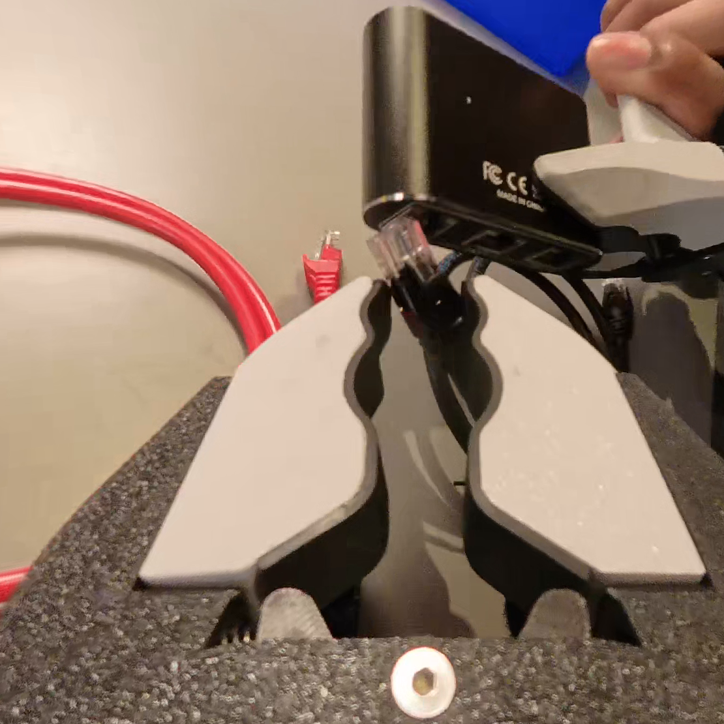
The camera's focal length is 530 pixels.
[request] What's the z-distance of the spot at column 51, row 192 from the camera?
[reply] 17.6 centimetres or so.
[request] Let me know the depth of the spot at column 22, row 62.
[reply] 21.3 centimetres from the camera.
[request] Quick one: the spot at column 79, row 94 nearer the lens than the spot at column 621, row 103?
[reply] No
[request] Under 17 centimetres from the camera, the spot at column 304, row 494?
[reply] Yes
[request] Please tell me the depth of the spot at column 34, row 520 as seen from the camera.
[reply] About 14.6 centimetres.
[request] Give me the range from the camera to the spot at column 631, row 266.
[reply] It's about 20.3 centimetres away.
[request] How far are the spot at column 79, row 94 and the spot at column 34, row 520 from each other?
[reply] About 16.2 centimetres, straight-line.
